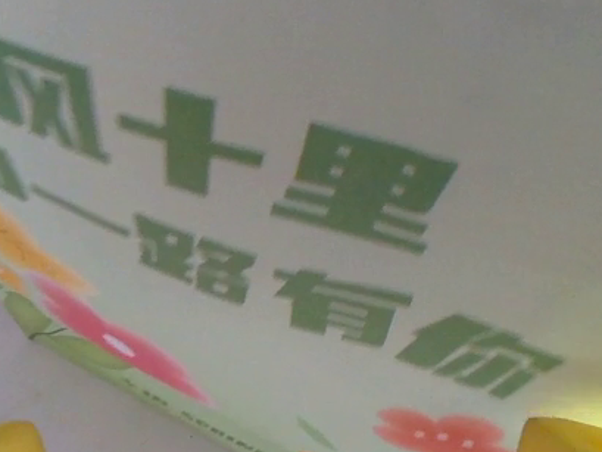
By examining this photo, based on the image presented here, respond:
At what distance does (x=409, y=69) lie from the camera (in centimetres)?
5.8

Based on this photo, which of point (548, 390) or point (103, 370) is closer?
point (548, 390)

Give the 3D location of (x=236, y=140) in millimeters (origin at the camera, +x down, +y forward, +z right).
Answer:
(-11, 73, -8)

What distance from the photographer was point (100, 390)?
26.3 centimetres

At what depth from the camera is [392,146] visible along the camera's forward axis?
6.5 cm

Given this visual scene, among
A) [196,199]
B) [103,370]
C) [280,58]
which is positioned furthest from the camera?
[103,370]

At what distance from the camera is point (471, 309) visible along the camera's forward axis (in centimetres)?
8.3

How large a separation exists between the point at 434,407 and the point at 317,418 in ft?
0.148

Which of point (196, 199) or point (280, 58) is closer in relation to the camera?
point (280, 58)

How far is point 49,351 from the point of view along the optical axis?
270 mm

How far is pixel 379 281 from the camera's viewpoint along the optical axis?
86 millimetres

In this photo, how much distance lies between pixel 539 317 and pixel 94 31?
68mm

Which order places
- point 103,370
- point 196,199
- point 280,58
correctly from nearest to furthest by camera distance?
1. point 280,58
2. point 196,199
3. point 103,370

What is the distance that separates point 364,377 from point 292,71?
0.230 ft

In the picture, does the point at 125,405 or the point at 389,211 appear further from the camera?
the point at 125,405

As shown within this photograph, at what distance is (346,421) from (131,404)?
6.10 inches

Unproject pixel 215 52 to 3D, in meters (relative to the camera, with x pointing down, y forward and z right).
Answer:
(-0.019, 0.064, -0.010)

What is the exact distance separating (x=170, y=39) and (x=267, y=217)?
29mm

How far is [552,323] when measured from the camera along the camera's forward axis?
0.259ft

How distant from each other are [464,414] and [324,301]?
0.122 feet

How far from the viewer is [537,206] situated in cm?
6.5

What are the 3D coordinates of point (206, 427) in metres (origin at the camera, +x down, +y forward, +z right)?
(0.084, 0.237, -0.039)

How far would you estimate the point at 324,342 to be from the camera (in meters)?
0.109
